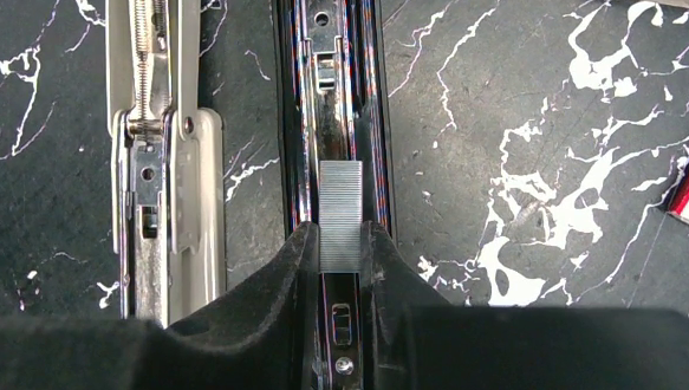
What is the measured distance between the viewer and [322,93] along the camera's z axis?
15.8 cm

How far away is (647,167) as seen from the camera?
0.583 feet

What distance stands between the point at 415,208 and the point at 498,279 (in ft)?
0.132

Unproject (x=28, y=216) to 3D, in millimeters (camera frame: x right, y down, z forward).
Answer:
(-119, 8, 199)

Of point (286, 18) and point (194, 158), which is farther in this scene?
point (194, 158)

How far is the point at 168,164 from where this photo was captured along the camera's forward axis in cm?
16.2

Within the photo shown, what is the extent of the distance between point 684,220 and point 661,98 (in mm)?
43

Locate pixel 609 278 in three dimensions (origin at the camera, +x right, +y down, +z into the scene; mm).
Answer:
(97, 30, 184)

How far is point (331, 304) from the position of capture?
0.153m

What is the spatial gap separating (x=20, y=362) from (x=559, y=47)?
18.2 centimetres

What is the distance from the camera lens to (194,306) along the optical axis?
0.600ft

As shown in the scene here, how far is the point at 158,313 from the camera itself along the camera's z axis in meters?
0.170

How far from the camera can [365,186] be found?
0.163 metres

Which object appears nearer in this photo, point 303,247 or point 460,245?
point 303,247

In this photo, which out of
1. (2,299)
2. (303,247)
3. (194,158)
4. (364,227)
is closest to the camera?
(303,247)

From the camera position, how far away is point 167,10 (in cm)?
16.2

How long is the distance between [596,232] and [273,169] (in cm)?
11.9

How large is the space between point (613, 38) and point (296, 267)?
14.2 cm

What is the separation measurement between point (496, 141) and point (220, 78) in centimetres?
10.2

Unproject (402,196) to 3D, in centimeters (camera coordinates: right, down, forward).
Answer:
(2.1, 0.1, 18.6)

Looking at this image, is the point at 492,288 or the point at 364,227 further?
the point at 492,288

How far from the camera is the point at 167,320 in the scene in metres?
0.170

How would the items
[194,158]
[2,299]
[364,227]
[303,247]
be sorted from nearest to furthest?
[303,247] → [364,227] → [194,158] → [2,299]
